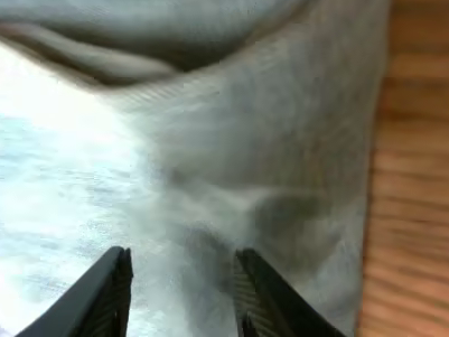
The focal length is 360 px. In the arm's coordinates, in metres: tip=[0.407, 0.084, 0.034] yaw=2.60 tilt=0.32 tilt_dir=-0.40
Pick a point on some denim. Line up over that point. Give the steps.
Denim: at (49, 136)
Spot straight below the gripper: (207, 203)
Gap right in the image ≈ -0.062 m
Gap up in the image ≈ 0.012 m
Image right, in the arm's axes = (cos(yaw), sin(yaw)) = (cos(2.60), sin(2.60)) = (-0.857, 0.516)
Image up, in the arm's axes = (-sin(yaw), cos(yaw)) = (-0.516, -0.857)
Move = gap right × image right + gap up × image up = -0.062 × (-0.857, 0.516) + 0.012 × (-0.516, -0.857) = (0.047, -0.042) m
Target = tip + move = (0.407, 0.084) + (0.047, -0.042) = (0.454, 0.042) m
Distance to move = √(0.047² + (-0.042)²) = 0.063 m
Already lined up (within 0.02 m)? 0.063 ≥ 0.02, so no
